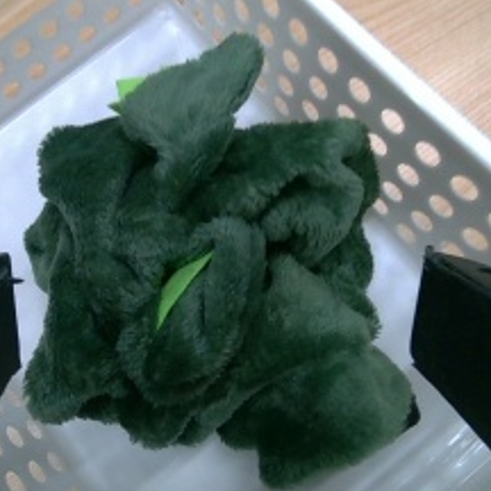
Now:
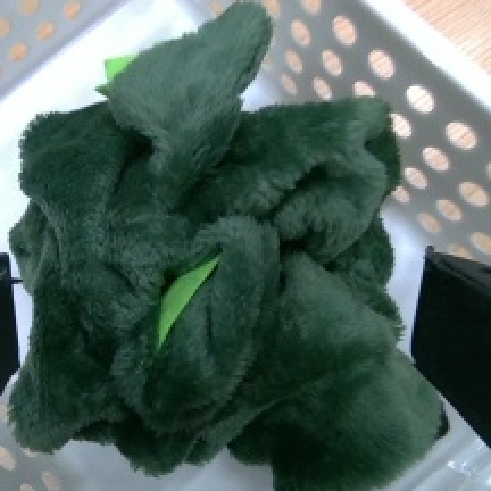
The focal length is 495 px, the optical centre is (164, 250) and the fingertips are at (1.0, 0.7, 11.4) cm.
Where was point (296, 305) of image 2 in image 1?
[280, 299]
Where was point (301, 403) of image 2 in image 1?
[284, 389]
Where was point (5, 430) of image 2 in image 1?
[18, 407]
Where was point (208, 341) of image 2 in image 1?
[201, 323]
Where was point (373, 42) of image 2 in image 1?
[352, 70]
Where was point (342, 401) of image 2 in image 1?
[320, 386]
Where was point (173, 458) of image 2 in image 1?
[168, 432]
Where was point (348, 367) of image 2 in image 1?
[326, 355]
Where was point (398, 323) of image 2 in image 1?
[376, 323]
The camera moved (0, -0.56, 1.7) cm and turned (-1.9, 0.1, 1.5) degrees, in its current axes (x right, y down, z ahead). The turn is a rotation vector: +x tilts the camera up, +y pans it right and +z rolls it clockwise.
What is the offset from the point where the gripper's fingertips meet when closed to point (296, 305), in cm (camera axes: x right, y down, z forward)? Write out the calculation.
In image 1: (280, 299)
Lens distortion: small
With the camera's turn undone = (280, 299) rotated by (1.9, -0.1, -1.5) degrees = (280, 279)
Shift in y = 279 - 305 = -26 px
Pixels from centre = 279 - 250 = 29 px
Depth = (focal length · move down - pixels from centre · move ahead) / shift = (495 · (-0.56) - 29 · 1.7) / (-26) = (-277.2 - 49.3) / (-26) = -326.5 / (-26) = 12.6 cm
Right of the camera = (x - centre x) · depth / focal length = (296 - 164) · 12.6 / 495 = 3.4 cm
Down from the camera = (y - centre y) · depth / focal length = (305 - 250) · 12.6 / 495 = 1.4 cm
Offset = (right, down, depth) - fingertips = (3.4, 1.4, 12.6) - (1.0, 0.7, 11.4) = (2.4, 0.7, 1.2) cm
Between the fingers? maybe
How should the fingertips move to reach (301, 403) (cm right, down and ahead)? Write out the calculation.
In image 1: (284, 389)
Lens distortion: small
With the camera's turn undone = (284, 389) rotated by (1.9, -0.1, -1.5) degrees = (285, 368)
Shift in y = 368 - 403 = -35 px
Pixels from centre = 368 - 250 = 118 px
Depth = (focal length · move down - pixels from centre · move ahead) / shift = (495 · (-0.56) - 118 · 1.7) / (-35) = (-277.2 - 200.6) / (-35) = -477.8 / (-35) = 13.7 cm
Right of the camera = (x - centre x) · depth / focal length = (301 - 164) · 13.7 / 495 = 3.8 cm
Down from the camera = (y - centre y) · depth / focal length = (403 - 250) · 13.7 / 495 = 4.2 cm
Offset = (right, down, depth) - fingertips = (3.8, 4.2, 13.7) - (1.0, 0.7, 11.4) = (2.8, 3.5, 2.3) cm
Between the fingers? no
